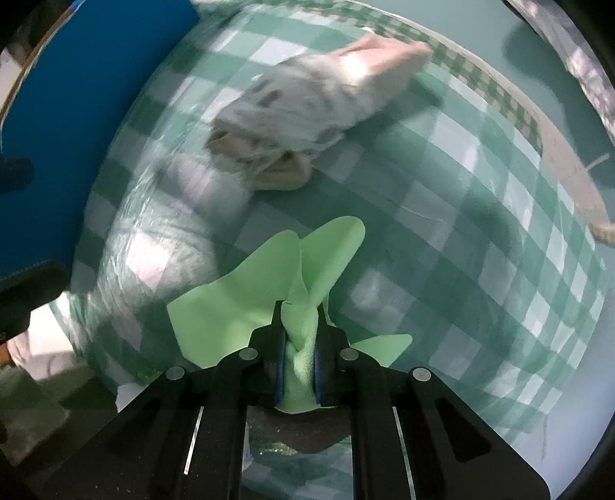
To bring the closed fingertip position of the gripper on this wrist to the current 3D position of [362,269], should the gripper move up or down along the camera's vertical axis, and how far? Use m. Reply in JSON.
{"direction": "up", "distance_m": 0.025}

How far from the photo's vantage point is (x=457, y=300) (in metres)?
0.12

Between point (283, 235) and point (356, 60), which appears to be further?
point (283, 235)

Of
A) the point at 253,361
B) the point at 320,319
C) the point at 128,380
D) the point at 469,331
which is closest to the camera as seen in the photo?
the point at 253,361

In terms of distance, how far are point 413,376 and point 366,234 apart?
82 mm

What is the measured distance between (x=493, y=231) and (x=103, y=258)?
0.950 ft

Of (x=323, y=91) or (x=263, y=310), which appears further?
(x=263, y=310)

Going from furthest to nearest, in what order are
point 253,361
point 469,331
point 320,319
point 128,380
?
point 128,380, point 469,331, point 320,319, point 253,361

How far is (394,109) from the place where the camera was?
0.410ft

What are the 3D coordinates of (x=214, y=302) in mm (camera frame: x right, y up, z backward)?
(-47, -30, -127)

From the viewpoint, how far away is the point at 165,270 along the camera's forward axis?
5.48 inches

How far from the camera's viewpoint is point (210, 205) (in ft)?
0.45

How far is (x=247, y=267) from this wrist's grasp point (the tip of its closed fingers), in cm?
3.9

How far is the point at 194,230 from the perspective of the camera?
13.7 cm

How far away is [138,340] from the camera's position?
142 mm

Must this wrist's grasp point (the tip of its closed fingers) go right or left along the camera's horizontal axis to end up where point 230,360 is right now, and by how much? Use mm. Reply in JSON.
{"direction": "left", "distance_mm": 23}

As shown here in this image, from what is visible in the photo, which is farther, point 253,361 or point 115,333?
point 115,333

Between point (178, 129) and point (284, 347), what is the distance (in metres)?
0.16

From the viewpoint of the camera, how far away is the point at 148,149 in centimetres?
14.1

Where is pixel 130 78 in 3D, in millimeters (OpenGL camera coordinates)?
(-140, 142, -120)

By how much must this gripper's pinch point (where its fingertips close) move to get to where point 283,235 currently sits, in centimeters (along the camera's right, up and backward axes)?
(-0.9, 4.4, -0.1)

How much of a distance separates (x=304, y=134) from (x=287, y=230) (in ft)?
0.18

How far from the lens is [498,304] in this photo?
0.383 ft

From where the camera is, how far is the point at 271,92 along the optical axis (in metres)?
0.08

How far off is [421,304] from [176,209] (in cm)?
16.4

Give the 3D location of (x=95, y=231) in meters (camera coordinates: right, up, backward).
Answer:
(-0.171, 0.015, -0.146)

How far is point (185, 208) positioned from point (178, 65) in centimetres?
13.7
